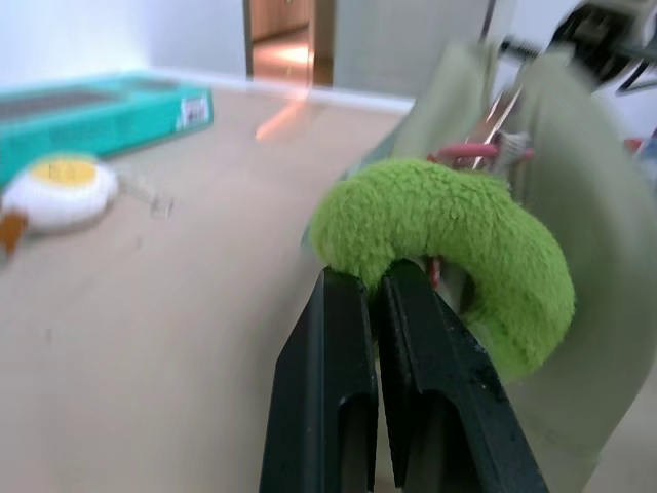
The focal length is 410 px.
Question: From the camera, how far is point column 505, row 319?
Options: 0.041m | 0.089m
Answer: 0.089m

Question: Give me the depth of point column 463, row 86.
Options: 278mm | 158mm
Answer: 158mm

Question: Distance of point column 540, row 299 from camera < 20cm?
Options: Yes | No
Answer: Yes

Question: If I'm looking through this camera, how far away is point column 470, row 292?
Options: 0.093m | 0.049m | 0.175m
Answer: 0.093m

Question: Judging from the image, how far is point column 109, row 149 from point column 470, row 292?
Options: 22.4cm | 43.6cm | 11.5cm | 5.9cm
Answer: 43.6cm

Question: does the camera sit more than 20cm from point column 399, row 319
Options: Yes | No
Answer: No

